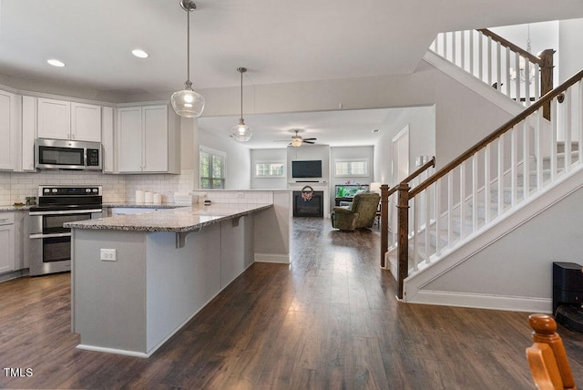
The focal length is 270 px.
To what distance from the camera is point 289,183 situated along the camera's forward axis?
10.2 m

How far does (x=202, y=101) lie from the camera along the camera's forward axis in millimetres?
2461

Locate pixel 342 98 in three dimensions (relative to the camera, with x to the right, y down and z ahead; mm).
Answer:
(727, -1358, 3803)

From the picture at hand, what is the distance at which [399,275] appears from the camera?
2.68 meters

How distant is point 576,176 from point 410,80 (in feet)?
6.85

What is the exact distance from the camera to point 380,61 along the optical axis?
330cm

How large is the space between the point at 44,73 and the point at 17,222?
199cm

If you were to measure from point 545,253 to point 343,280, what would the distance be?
6.23ft

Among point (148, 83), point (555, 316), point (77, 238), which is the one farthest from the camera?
point (148, 83)

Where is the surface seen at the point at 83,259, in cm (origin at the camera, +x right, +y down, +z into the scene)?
(-145, 45, 188)

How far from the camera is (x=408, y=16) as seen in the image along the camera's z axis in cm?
246

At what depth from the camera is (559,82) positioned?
3822 mm

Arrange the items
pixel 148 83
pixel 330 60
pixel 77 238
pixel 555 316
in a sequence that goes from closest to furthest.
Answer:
pixel 77 238, pixel 555 316, pixel 330 60, pixel 148 83

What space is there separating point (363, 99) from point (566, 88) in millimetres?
2015

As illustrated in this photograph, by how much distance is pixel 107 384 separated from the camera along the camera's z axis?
1.55 metres

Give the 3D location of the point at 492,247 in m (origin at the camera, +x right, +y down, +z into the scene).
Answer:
(1.84, 0.48, 2.47)

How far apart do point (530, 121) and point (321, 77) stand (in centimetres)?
267

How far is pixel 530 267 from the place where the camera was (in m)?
2.42

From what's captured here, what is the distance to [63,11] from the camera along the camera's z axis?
92.7 inches

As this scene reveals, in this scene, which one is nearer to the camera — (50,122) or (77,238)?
(77,238)

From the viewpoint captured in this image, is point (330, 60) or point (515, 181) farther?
point (330, 60)

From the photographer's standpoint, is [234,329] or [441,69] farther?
[441,69]

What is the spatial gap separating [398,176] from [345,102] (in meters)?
2.70
